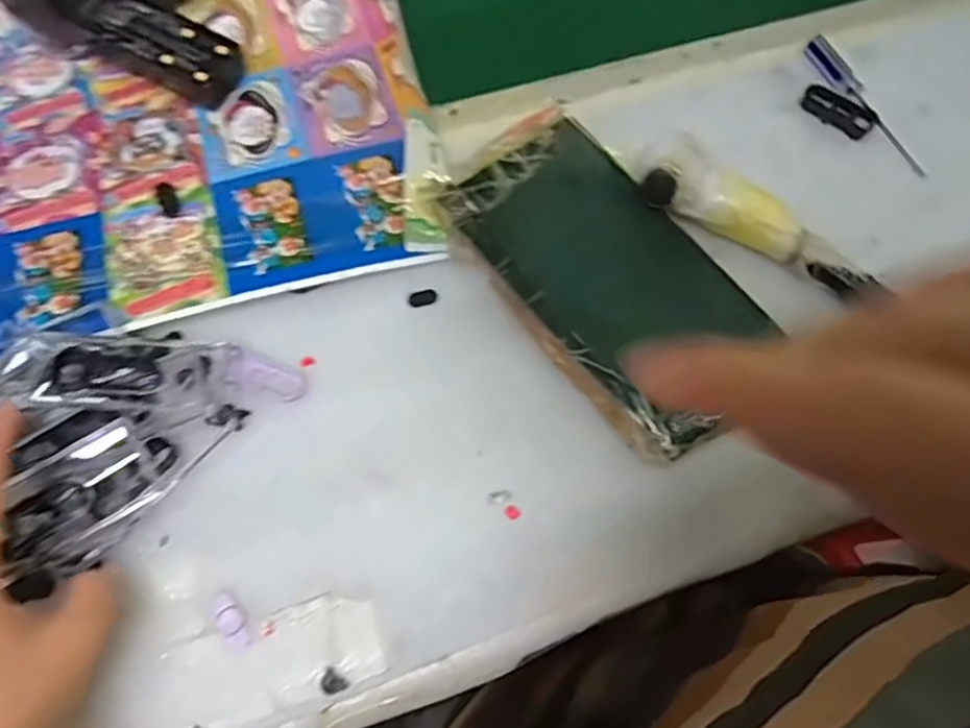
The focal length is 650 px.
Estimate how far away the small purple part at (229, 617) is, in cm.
32.1
